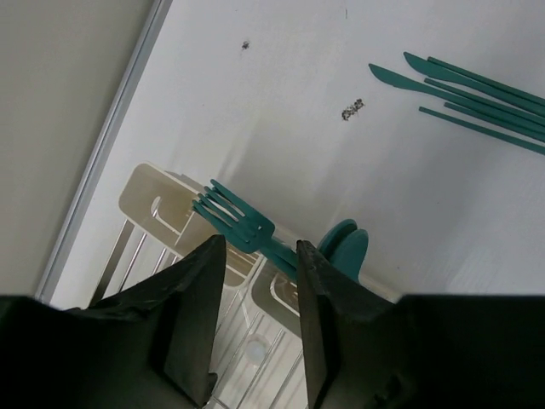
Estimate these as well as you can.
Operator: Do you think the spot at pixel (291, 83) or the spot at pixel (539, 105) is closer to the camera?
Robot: spot at pixel (539, 105)
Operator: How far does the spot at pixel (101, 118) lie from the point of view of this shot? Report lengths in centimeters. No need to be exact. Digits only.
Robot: 54
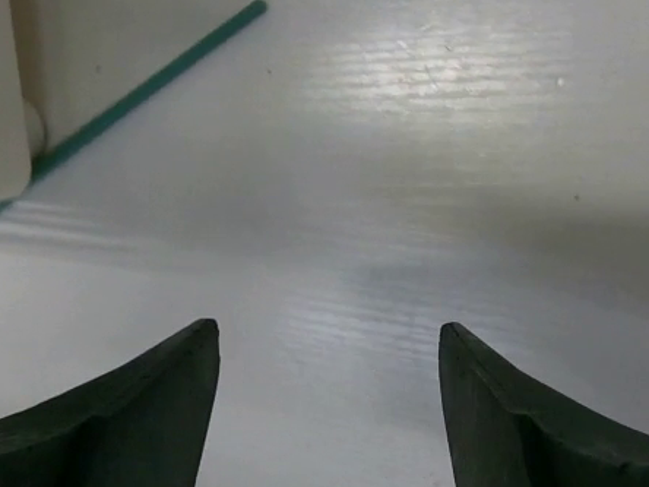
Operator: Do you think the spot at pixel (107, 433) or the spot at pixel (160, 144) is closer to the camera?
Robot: spot at pixel (107, 433)
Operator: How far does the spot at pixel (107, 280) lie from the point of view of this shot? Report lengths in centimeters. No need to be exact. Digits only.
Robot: 26
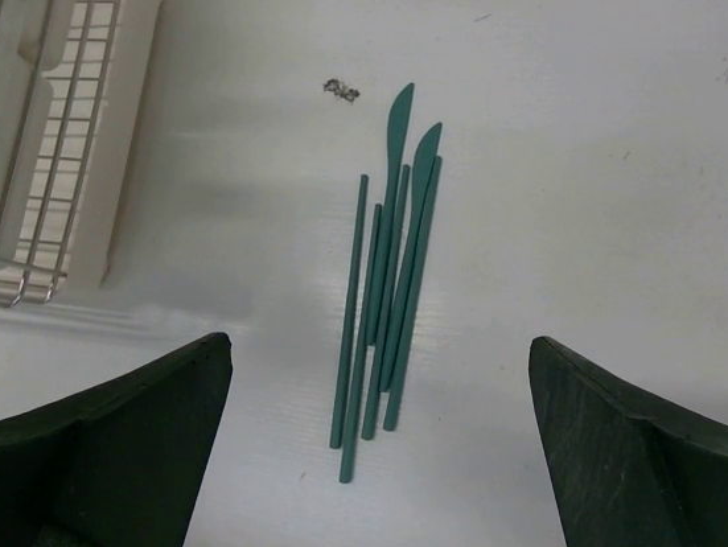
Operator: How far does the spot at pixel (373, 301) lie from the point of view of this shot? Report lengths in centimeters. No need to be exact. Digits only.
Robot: 35
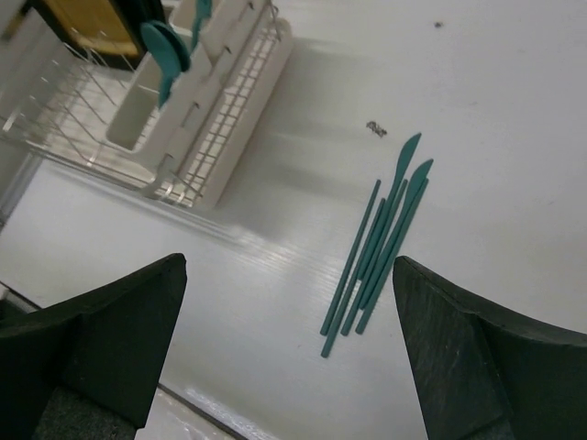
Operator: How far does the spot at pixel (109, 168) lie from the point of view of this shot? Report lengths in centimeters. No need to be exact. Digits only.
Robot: 51
